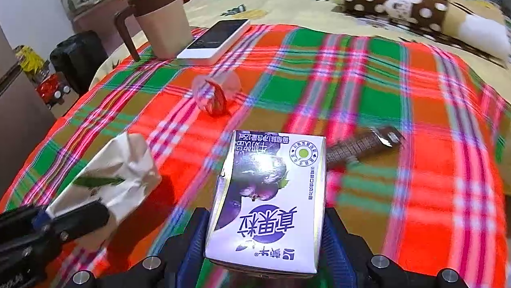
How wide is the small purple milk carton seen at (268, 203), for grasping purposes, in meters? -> 0.051
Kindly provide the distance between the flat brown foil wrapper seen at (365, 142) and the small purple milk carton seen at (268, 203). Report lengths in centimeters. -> 12.9
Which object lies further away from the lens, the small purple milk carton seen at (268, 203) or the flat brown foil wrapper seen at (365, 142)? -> flat brown foil wrapper
